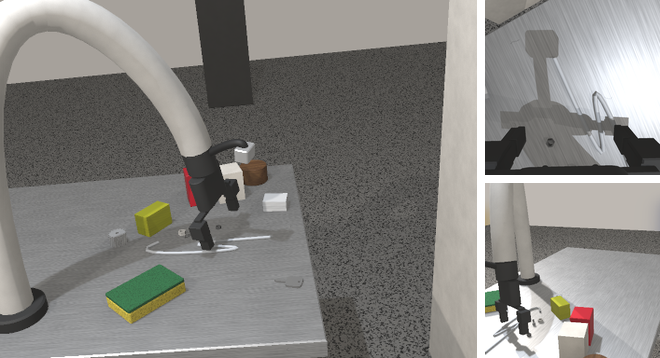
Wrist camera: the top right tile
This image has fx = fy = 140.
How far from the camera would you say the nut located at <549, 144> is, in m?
The nut located at <549, 144> sits about 0.186m away.

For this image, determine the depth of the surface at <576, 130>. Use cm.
The camera is 18.0cm from the surface at <576, 130>.

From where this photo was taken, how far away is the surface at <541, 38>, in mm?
Roughly 170mm.

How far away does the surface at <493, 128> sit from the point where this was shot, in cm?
Estimated at 19.6cm.

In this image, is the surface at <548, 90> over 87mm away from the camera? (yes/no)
Yes

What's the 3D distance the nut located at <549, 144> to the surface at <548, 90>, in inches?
About 2.8in apart.

